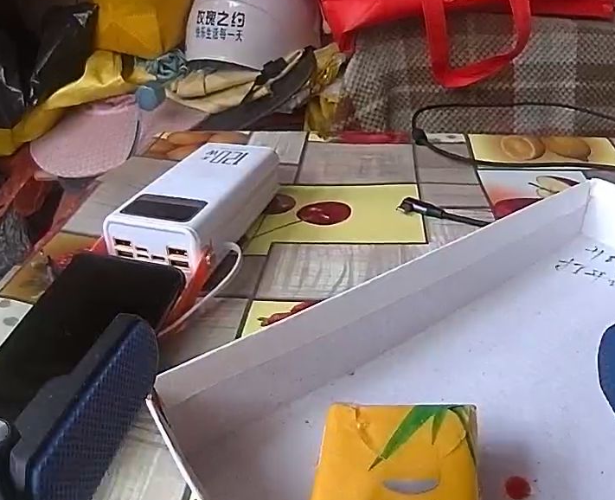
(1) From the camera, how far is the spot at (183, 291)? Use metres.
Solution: 0.28 metres from the camera.
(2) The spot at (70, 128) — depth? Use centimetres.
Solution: It's roughly 75 centimetres from the lens.
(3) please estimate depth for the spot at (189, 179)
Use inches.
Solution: It's roughly 14 inches from the lens.
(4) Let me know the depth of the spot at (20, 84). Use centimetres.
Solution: Estimated at 70 centimetres.
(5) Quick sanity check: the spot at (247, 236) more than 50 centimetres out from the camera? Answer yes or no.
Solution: No
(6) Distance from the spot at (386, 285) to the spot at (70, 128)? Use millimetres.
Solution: They're about 687 millimetres apart.
